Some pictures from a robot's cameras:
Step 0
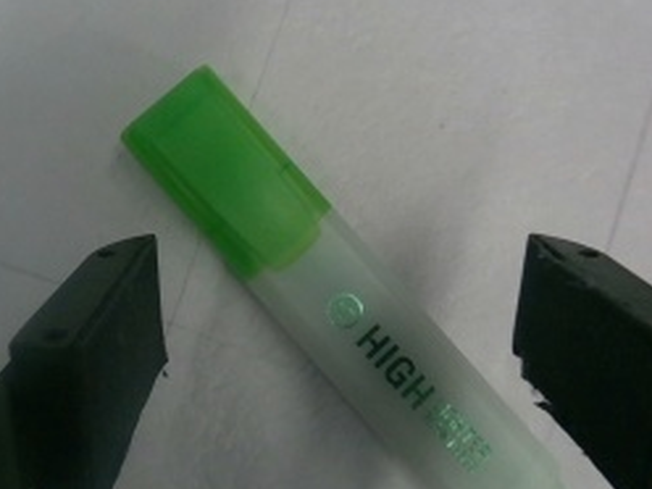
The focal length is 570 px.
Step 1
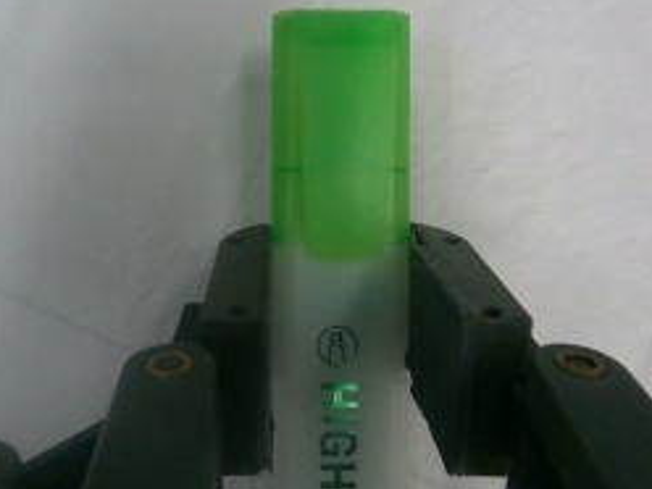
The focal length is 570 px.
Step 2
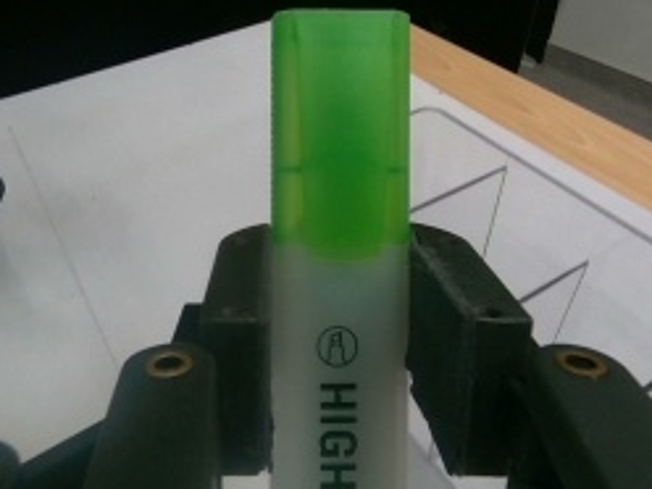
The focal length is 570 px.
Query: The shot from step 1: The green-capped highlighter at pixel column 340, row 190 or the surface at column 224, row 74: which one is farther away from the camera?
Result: surface at column 224, row 74
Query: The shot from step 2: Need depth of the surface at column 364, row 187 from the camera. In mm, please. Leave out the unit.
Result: 87
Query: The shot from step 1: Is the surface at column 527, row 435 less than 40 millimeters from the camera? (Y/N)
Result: N
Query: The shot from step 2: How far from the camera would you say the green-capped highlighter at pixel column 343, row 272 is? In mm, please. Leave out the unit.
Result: 88
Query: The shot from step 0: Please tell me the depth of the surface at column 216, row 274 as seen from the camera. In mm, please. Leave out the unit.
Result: 126
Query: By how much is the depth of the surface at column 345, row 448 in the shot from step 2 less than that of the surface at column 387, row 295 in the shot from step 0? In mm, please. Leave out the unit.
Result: 28
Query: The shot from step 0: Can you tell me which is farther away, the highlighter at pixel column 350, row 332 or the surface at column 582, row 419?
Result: highlighter at pixel column 350, row 332
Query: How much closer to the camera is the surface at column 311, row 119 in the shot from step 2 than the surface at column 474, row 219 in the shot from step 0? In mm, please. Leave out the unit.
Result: 50
